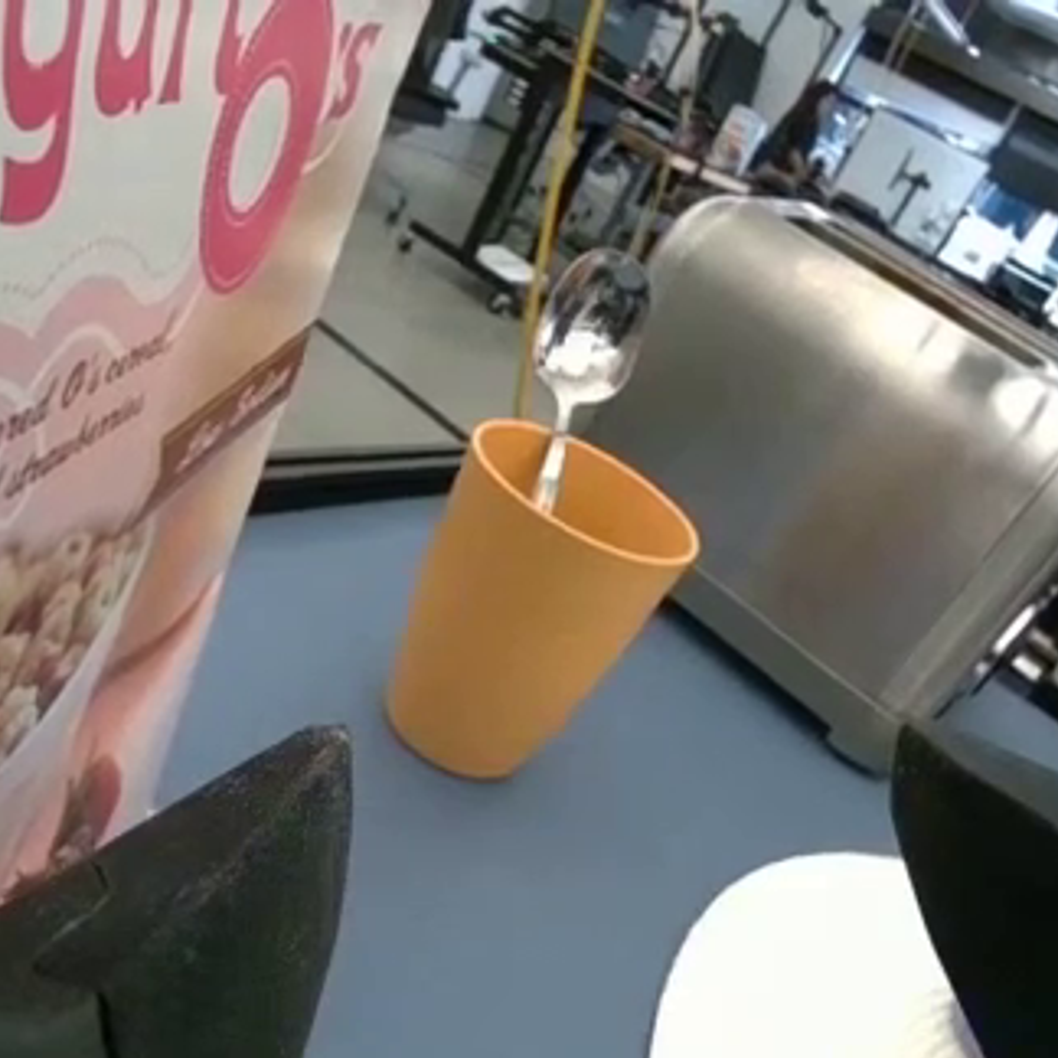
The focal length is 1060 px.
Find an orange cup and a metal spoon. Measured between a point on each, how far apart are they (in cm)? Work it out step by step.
Orange cup: at (537, 592), depth ≈ 32.3 cm
Metal spoon: at (589, 337), depth ≈ 35.8 cm
Gap in the image plane ≈ 8.8 cm
Depth gap = 35.8 − 32.3 = 3.5 cm
Distance = √(gap in the image plane² + depth gap²) = √(8.8² + 3.5²) = 9.5 cm
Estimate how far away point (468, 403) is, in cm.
336.1
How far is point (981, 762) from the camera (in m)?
0.092
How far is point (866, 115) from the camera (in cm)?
439.9
